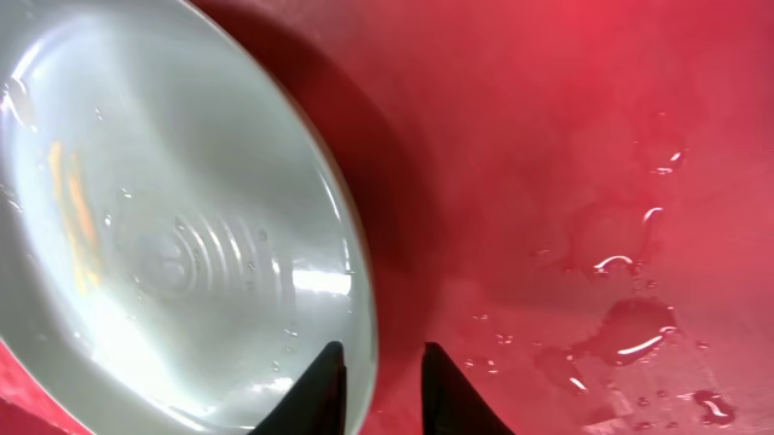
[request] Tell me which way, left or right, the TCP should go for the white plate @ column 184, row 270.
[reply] Horizontally, the white plate @ column 184, row 270 is offset from the gripper to the left.
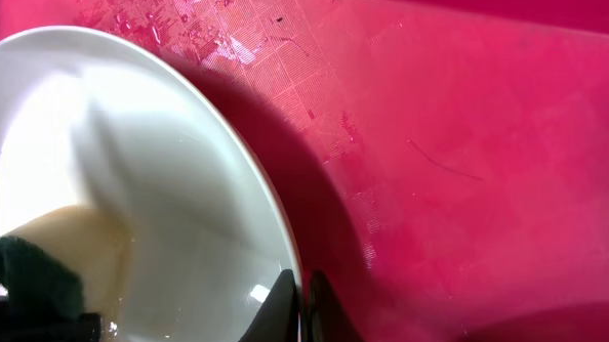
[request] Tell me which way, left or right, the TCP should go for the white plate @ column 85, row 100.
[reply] Horizontally, the white plate @ column 85, row 100 is offset from the gripper to the left.
